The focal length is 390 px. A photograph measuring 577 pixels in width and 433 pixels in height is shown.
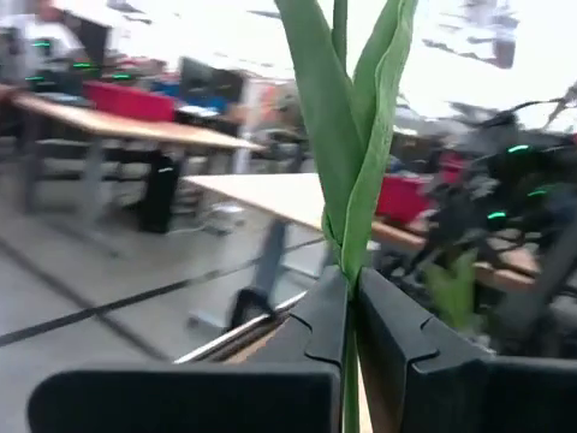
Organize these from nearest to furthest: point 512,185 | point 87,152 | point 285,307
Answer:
point 512,185 → point 285,307 → point 87,152

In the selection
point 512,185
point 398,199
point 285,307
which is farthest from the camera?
point 398,199

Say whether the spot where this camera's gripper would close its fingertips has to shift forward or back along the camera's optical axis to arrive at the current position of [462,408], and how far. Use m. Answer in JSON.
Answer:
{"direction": "back", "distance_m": 0.066}

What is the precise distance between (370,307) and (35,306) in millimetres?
2424

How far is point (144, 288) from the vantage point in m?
2.529

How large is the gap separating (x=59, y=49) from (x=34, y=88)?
554 mm

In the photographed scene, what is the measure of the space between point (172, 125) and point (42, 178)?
111.0 centimetres

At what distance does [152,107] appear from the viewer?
335.1 cm

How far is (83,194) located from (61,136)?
55.5 cm

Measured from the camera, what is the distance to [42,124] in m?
3.012

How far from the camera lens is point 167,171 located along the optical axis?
3.487 meters

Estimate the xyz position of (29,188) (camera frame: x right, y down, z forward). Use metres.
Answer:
(-1.990, -0.217, 3.126)

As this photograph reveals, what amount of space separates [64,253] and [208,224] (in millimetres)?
1553

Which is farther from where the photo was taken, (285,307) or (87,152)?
(87,152)

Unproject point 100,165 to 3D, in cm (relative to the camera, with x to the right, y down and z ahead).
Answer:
(-135.7, -37.0, 291.5)

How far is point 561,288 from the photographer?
0.583m

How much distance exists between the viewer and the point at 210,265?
124.21 inches

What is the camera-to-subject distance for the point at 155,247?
3.224 meters

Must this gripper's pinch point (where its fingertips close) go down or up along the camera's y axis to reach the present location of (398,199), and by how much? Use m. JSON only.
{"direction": "up", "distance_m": 0.113}

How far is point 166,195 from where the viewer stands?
11.542ft

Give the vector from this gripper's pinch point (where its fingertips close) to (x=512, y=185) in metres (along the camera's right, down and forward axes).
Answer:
(0.263, -0.058, 0.358)

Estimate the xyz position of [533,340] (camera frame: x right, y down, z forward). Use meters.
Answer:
(0.392, 0.200, 0.591)

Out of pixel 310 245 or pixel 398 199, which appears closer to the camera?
pixel 398 199

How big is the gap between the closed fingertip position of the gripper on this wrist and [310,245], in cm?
390.9

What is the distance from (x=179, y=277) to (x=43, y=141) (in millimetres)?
1483

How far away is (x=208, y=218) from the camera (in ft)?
13.745

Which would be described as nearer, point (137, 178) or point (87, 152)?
point (87, 152)
